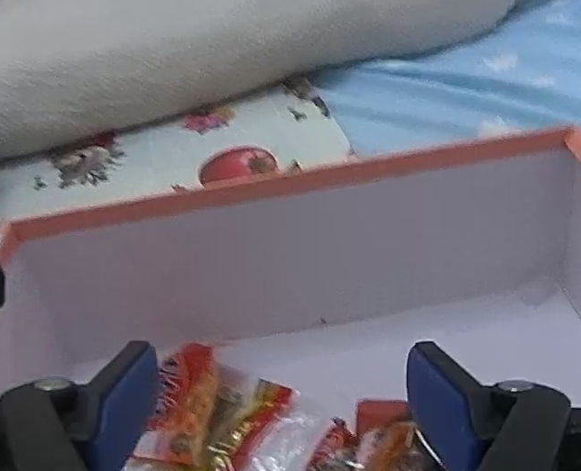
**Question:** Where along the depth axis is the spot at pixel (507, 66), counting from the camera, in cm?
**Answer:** 67.4 cm.

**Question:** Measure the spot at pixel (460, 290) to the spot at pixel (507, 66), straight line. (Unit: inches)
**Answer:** 14.0 in.

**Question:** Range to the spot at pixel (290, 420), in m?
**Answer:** 0.373 m.

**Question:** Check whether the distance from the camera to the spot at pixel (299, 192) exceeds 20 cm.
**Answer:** Yes.

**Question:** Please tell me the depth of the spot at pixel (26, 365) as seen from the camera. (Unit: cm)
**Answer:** 35.7 cm.

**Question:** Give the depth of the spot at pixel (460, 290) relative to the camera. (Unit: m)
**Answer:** 0.420 m.

